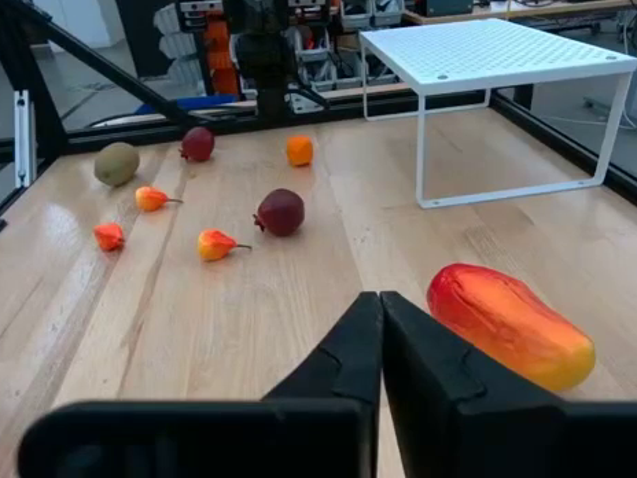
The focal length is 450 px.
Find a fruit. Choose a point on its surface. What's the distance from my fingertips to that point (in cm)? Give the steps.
Where the fingertips would meet: at (376, 309), depth ~ 10.9 cm
Fruit: at (485, 304), depth ~ 28.2 cm
Forward = object depth - fingertip depth = 28.2 - 10.9 = 17.3 cm
Right of the fingertips ~ 8.6 cm
Down from the fingertips ~ 2.6 cm
Straight-line distance = sqrt(forward**2 + right**2 + down**2) = sqrt(17.3**2 + 8.6**2 + 2.6**2) = 19.5 cm
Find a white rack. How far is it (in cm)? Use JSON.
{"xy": [482, 54], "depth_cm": 49.0}
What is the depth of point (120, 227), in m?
0.472
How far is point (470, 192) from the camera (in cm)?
50.7
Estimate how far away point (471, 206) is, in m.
0.483
